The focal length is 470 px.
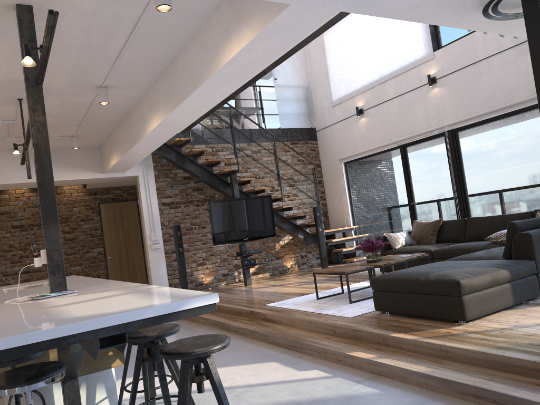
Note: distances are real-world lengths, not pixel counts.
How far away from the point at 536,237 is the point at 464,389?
6.58ft

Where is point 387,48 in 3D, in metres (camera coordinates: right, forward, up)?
(2.05, 8.12, 2.79)

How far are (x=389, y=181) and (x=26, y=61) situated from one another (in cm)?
689

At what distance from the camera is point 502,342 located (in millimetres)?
2991

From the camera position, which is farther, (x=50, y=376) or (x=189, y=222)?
(x=189, y=222)

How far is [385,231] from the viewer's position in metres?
8.73

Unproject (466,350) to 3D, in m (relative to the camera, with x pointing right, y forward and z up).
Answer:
(1.25, 2.96, -0.90)

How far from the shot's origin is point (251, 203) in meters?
8.07

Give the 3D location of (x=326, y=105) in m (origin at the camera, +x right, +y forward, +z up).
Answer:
(1.18, 9.74, 2.18)

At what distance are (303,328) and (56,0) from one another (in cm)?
344

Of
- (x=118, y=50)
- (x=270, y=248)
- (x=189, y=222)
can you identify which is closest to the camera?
(x=118, y=50)

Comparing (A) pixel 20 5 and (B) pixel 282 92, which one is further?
(B) pixel 282 92

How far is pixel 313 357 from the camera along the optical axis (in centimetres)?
395

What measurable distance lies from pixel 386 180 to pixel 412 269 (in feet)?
14.9

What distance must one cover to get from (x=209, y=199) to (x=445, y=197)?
13.6ft

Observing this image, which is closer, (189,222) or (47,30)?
(47,30)

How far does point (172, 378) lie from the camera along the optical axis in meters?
3.32

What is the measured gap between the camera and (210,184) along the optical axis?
823 centimetres

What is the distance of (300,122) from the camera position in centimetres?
987

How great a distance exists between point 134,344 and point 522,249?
10.9 ft

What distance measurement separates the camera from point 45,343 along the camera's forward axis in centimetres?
154

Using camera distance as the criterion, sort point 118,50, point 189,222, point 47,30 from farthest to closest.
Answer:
point 189,222 → point 118,50 → point 47,30

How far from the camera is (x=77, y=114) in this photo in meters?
5.80
